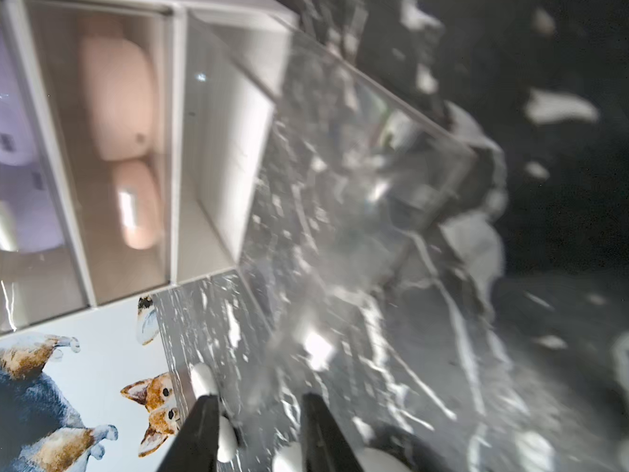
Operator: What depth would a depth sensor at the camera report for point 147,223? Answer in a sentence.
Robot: I'd say 15.5 centimetres.
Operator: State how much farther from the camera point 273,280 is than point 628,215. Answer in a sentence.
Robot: It's 11.9 centimetres farther away.
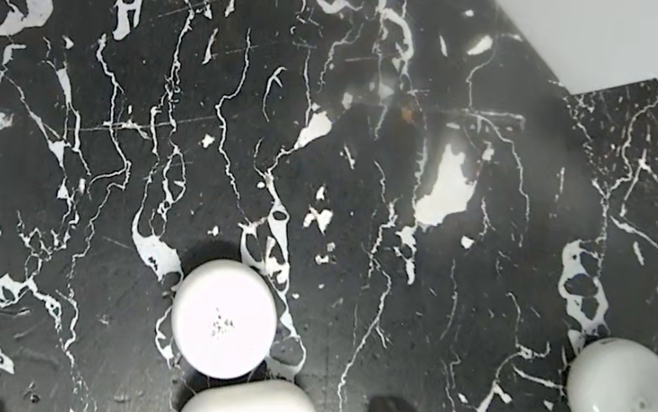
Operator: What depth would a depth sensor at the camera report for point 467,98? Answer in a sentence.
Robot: I'd say 31.9 centimetres.
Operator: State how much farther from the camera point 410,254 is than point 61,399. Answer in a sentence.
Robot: It's 4.6 centimetres farther away.
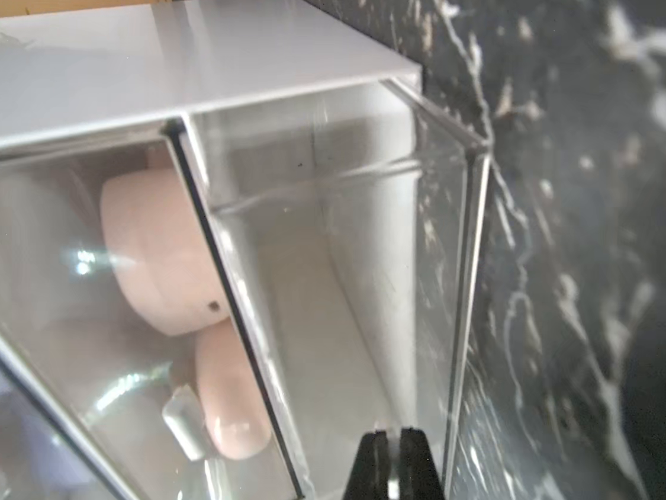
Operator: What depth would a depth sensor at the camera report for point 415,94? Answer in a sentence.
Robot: I'd say 8.3 centimetres.
